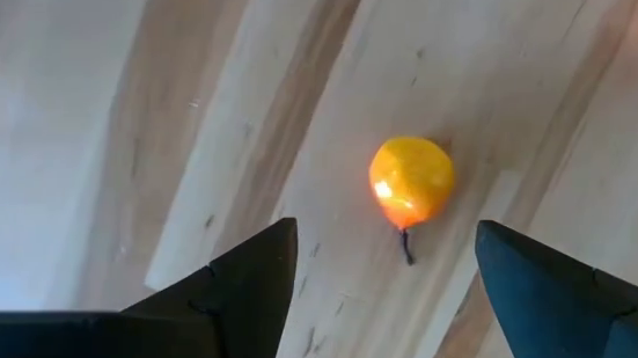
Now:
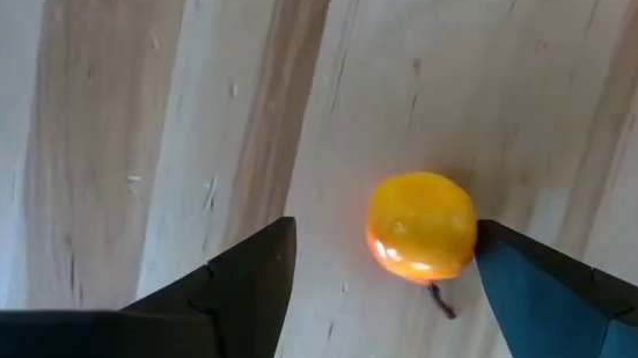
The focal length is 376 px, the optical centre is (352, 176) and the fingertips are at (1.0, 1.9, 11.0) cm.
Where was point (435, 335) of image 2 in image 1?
[396, 275]
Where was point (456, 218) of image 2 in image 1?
[437, 175]
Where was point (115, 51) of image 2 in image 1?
[198, 8]
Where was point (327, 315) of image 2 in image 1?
[316, 236]
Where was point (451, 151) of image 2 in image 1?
[437, 124]
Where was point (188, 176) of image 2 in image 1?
[233, 110]
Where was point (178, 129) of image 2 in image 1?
[233, 74]
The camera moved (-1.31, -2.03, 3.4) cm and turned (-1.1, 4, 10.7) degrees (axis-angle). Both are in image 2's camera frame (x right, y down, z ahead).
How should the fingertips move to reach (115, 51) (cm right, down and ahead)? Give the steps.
In image 1: (198, 8)
Lens distortion: small
Corrected for the turn = (198, 8) rotated by (1.1, -4, -10.7) degrees = (134, 29)
Shift in y = 29 - 51 = -22 px
Pixels from centre = 29 - 176 = -147 px
Depth = (focal length * move down - pixels from centre * move ahead) / shift = (376 * (-2.03) - (-147) * 3.4) / (-22) = (-763.28 - (-499.8)) / (-22) = -263.48 / (-22) = 12.0 cm
Right of the camera = (x - centre x) * depth / focal length = (115 - 352) * 12.0 / 376 = -7.6 cm
Down from the camera = (y - centre y) * depth / focal length = (51 - 176) * 12.0 / 376 = -4.0 cm
Offset = (right, down, depth) - fingertips = (-7.6, -4.0, 12.0) - (1.0, 1.9, 11.0) = (-8.6, -5.9, 1.0) cm
Would the fingertips close on that exact spot? no
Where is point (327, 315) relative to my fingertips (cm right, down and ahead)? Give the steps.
In image 1: (316, 236)
Lens distortion: small
Corrected for the turn = (316, 236) rotated by (1.1, -4, -10.7) degrees = (301, 237)
Shift in y = 237 - 315 = -78 px
Pixels from centre = 237 - 176 = 61 px
Depth = (focal length * move down - pixels from centre * move ahead) / shift = (376 * (-2.03) - 61 * 3.4) / (-78) = (-763.28 - 207.4) / (-78) = -970.68 / (-78) = 12.4 cm
Right of the camera = (x - centre x) * depth / focal length = (327 - 352) * 12.4 / 376 = -0.8 cm
Down from the camera = (y - centre y) * depth / focal length = (315 - 176) * 12.4 / 376 = 4.6 cm
Offset = (right, down, depth) - fingertips = (-0.8, 4.6, 12.4) - (1.0, 1.9, 11.0) = (-1.8, 2.7, 1.4) cm
Would the fingertips close on that exact spot? no
